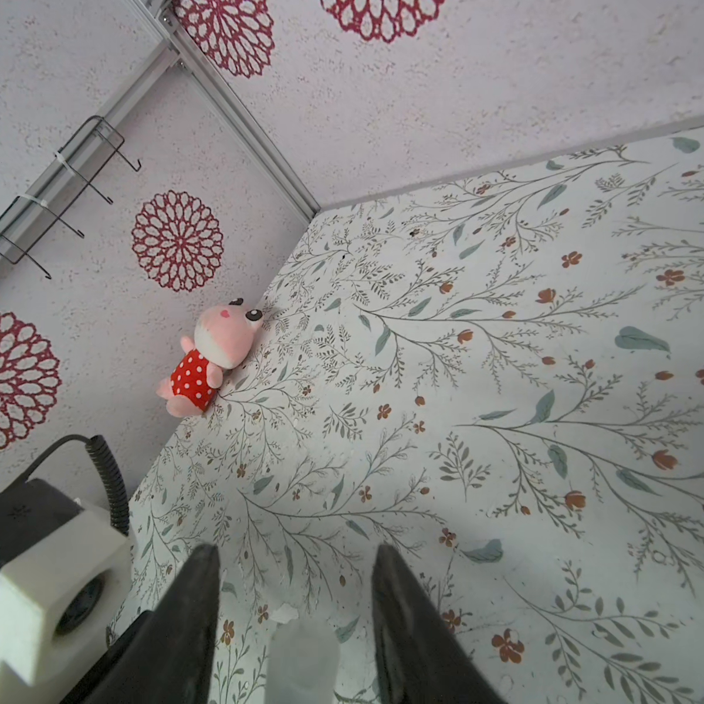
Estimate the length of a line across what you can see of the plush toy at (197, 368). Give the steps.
Actual size ~ 19.0 cm
Edge pixels: (167, 409), (243, 307)
Size in pixels = sqrt((243 - 167)**2 + (409 - 307)**2) = 127 px
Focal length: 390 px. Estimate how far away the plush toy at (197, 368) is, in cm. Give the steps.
Depth = focal length * actual size / size in pixels = 390 * 19.0 / 127 = 58.3 cm
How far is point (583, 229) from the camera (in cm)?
36.2
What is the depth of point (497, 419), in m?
0.318
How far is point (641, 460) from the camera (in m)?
0.243
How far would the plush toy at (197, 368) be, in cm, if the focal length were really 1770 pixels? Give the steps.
Depth = focal length * actual size / size in pixels = 1770 * 19.0 / 127 = 264.8 cm
